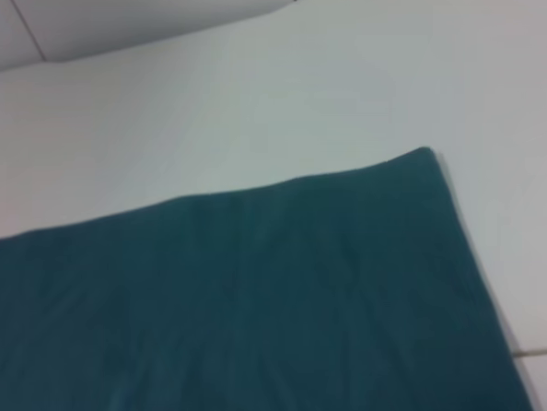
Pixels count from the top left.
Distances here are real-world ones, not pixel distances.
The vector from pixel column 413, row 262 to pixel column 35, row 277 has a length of 298 mm.
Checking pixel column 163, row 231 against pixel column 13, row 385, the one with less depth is pixel column 13, row 385.
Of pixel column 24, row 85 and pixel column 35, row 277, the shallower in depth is pixel column 35, row 277.
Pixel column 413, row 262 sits 362 mm from the camera.
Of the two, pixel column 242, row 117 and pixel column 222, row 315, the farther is pixel column 242, row 117.
